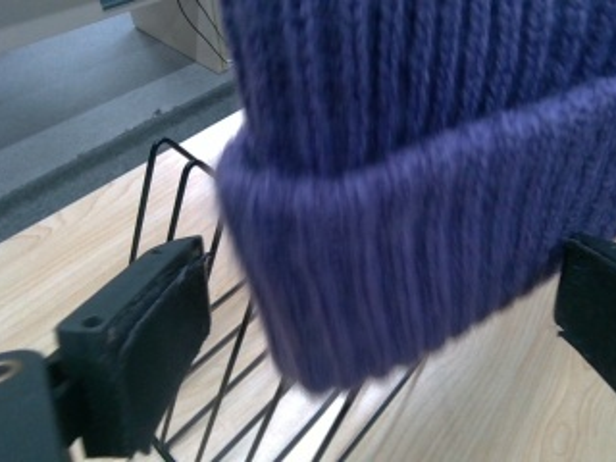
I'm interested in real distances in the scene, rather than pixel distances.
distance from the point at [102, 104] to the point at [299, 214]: 1.652 m
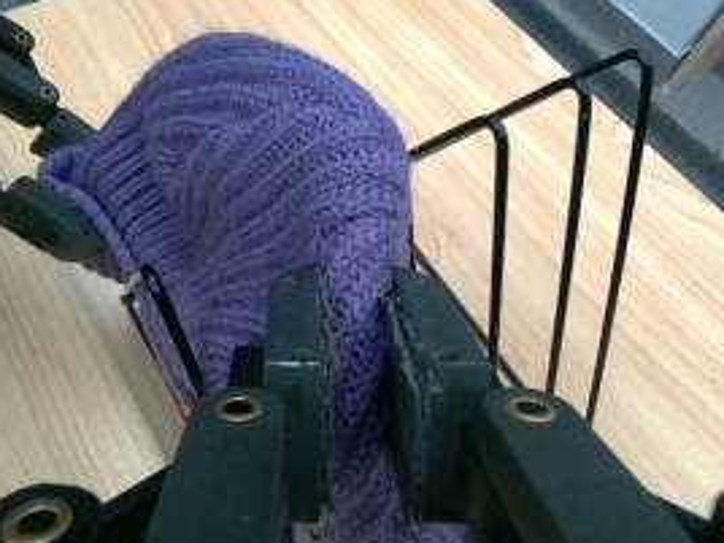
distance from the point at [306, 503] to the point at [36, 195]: 0.169 m
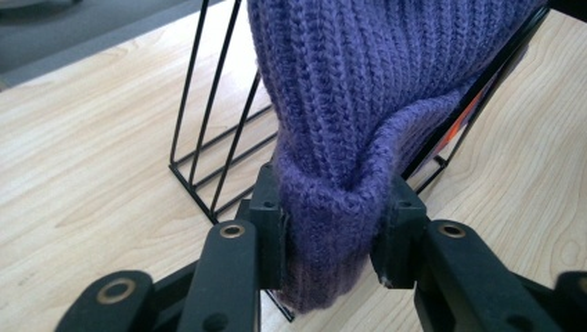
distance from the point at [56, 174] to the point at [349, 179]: 0.281 m
